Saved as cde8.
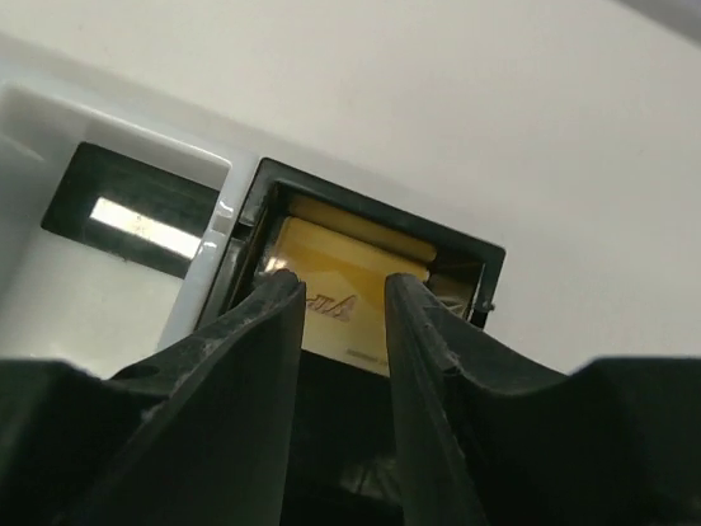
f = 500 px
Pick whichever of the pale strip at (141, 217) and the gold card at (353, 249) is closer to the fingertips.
the gold card

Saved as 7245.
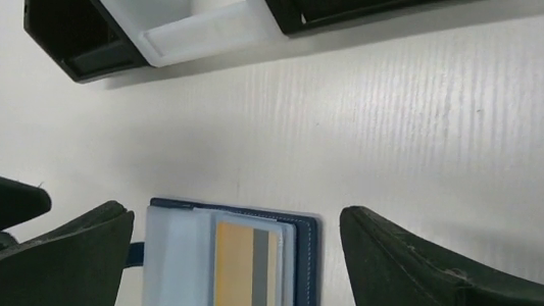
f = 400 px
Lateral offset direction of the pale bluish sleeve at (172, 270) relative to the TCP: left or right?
left

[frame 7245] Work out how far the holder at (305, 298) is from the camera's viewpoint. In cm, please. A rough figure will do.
24 centimeters

